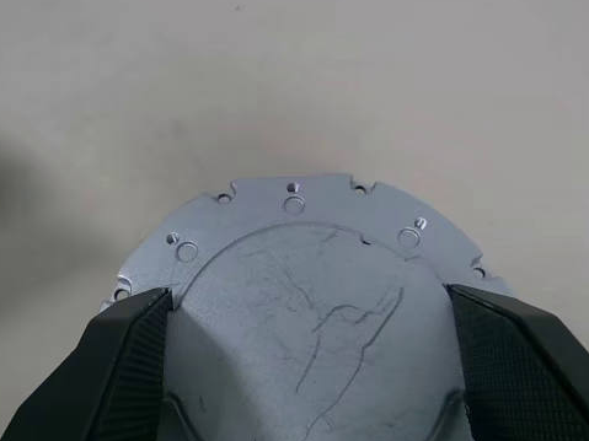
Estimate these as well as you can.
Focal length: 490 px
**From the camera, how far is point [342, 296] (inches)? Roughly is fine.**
Approximately 4 in.

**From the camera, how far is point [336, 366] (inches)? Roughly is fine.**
Approximately 4 in.

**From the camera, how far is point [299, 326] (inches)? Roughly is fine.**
Approximately 4 in.

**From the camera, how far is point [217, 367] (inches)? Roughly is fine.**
Approximately 3 in.

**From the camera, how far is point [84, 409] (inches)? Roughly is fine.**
Approximately 2 in.

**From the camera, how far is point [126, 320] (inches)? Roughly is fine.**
Approximately 3 in.

